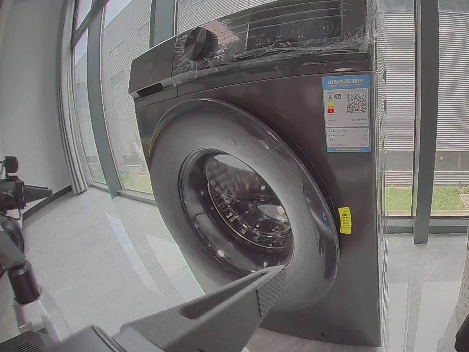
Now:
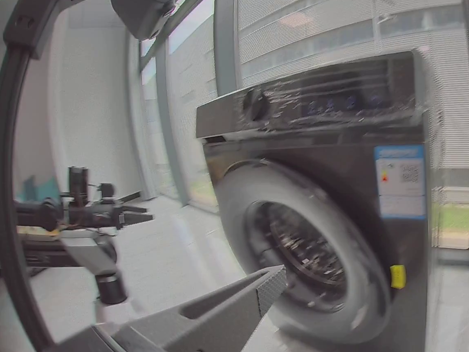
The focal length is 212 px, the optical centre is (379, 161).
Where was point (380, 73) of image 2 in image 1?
[332, 5]
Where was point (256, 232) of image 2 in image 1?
[190, 192]
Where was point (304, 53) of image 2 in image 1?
hidden
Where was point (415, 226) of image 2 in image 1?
[362, 161]
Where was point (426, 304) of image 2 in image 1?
[377, 250]
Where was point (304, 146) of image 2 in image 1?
[247, 82]
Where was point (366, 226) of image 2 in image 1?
[311, 164]
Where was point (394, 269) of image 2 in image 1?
[341, 211]
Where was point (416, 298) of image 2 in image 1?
[365, 244]
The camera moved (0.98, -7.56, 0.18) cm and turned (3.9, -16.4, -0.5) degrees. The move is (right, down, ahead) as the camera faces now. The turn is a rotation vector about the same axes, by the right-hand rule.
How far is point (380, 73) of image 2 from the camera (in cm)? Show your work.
Match in image 1: (332, 5)
Lens distortion: too large to triangulate
Depth by eye ≈ 26.2 cm
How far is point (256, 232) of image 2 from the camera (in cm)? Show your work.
Match in image 1: (190, 192)
Lens distortion: too large to triangulate
Depth by eye ≈ 46.9 cm
